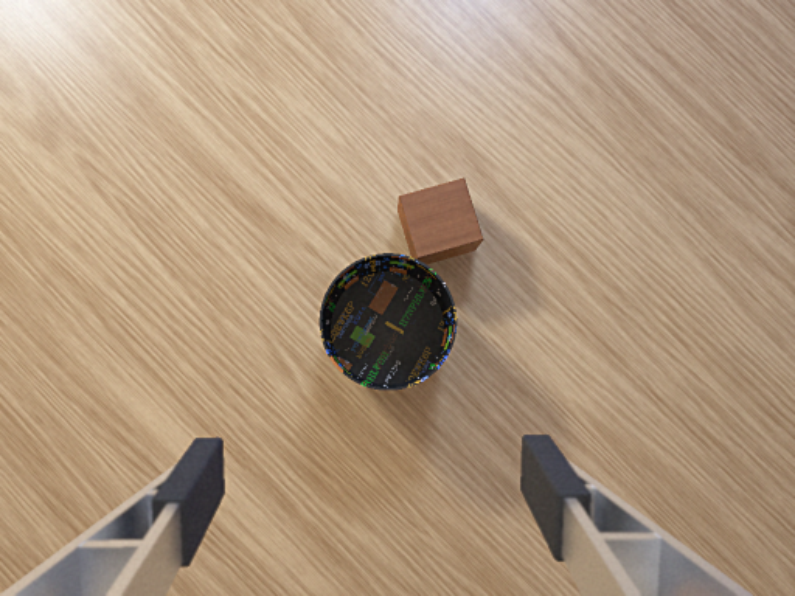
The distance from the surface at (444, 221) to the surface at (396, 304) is 0.058 m.
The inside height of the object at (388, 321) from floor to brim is 0.053 m.
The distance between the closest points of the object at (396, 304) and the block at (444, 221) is 0.005 m.
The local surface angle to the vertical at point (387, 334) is 90°.
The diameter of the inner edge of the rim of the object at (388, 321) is 0.067 m.
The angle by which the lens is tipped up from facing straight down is 6°.
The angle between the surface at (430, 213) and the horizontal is 0°.
